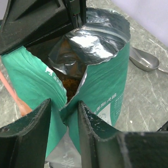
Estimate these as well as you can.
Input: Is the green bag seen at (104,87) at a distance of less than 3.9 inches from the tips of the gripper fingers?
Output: Yes
